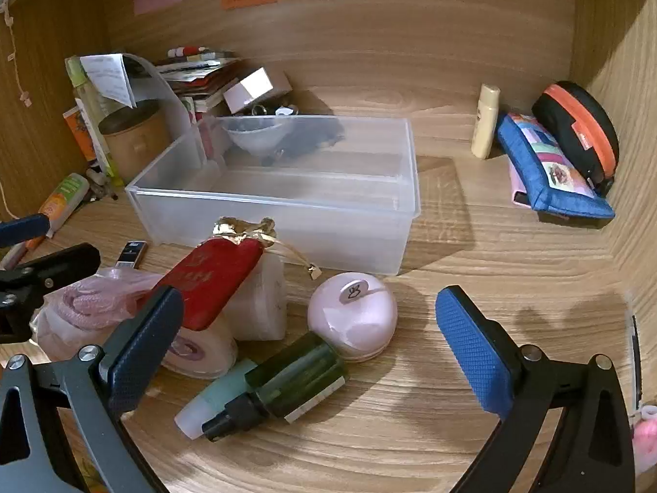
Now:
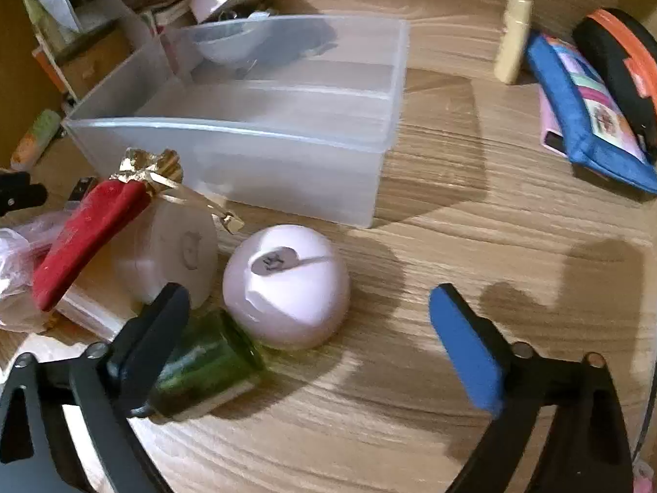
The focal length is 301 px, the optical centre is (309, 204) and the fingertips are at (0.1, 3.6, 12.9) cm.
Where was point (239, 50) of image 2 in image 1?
[270, 141]
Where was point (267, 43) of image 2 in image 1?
[291, 136]
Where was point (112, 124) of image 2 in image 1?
[174, 195]
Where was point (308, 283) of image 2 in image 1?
[375, 306]
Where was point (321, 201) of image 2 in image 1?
[358, 259]
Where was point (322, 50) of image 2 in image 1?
[333, 142]
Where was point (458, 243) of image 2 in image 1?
[460, 278]
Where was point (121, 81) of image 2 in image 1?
[171, 158]
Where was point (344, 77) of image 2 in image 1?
[358, 165]
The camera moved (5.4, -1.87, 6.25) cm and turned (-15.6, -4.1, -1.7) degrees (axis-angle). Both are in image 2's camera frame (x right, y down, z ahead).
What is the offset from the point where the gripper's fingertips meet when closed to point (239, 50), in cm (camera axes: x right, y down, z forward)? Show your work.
Match in image 1: (270, 141)
Lens distortion: too large to triangulate
Depth by eye ≈ 27.2 cm
Right of the camera ≈ -7.1 cm
Down from the camera ≈ -15.7 cm
From the fingertips = (right, down, depth) - fingertips = (-7.1, -15.7, 27.2) - (0.1, 3.6, 12.9) = (-7.2, -19.3, 14.3) cm
Between the fingers? no
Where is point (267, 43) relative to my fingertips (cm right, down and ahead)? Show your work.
Match in image 1: (291, 136)
Lens distortion: too large to triangulate
Depth by eye ≈ 25.5 cm
Right of the camera ≈ -4.0 cm
Down from the camera ≈ -15.3 cm
From the fingertips = (right, down, depth) - fingertips = (-4.0, -15.3, 25.5) - (0.1, 3.6, 12.9) = (-4.1, -18.9, 12.6) cm
Between the fingers? no
